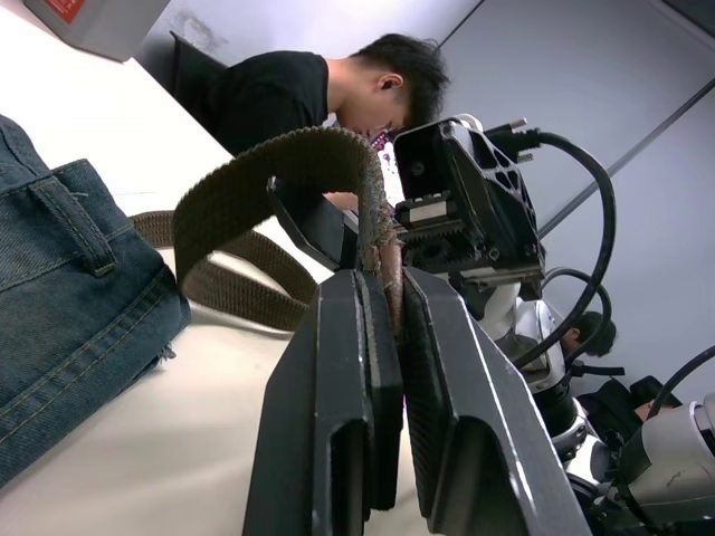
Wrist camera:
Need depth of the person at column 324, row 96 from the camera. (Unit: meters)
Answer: about 0.894 m
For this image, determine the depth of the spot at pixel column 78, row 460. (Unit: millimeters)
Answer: about 163 mm
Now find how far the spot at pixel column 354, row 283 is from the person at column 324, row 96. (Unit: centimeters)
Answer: about 88.9 cm
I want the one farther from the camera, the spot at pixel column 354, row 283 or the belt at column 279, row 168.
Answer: the belt at column 279, row 168
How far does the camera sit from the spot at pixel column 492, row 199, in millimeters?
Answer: about 181 mm
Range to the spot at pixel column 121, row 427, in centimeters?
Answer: about 18.4 cm
